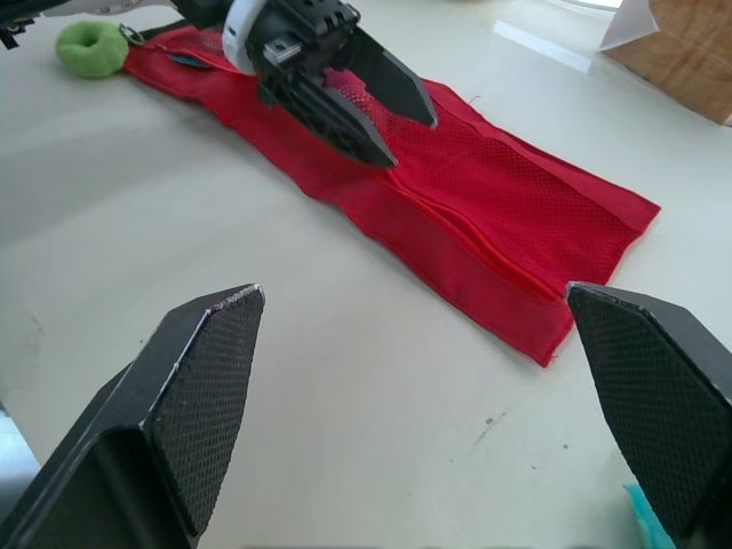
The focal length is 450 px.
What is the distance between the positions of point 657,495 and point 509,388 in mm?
164

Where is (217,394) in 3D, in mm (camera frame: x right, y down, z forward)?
(-25, 20, 75)

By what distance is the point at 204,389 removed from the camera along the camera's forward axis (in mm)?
70

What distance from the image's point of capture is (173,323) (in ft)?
0.240

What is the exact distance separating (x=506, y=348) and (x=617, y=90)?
39.8cm

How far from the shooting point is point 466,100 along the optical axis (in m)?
0.419

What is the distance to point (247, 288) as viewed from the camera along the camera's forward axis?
0.312 feet

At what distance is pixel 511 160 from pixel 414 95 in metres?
0.103

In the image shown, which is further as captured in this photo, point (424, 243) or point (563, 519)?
point (424, 243)

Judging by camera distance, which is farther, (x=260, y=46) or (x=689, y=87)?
(x=689, y=87)

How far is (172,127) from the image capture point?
350 millimetres

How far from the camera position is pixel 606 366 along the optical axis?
0.284ft

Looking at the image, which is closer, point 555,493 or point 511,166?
point 555,493

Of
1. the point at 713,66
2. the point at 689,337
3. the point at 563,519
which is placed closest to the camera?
the point at 689,337

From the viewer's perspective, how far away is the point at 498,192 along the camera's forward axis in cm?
32.2

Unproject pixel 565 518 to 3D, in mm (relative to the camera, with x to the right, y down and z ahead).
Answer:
(88, 108, 193)

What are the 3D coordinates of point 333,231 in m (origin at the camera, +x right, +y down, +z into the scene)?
(-0.022, -0.028, 0.290)

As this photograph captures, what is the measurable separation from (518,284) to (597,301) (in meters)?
0.178

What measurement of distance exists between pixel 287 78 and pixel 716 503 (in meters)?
0.260

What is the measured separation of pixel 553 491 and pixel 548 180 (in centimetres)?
22.1

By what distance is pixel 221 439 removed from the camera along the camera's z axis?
0.076 meters

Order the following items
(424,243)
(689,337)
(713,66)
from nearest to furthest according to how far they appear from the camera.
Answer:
(689,337)
(424,243)
(713,66)

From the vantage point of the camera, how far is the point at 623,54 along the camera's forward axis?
1.705 ft
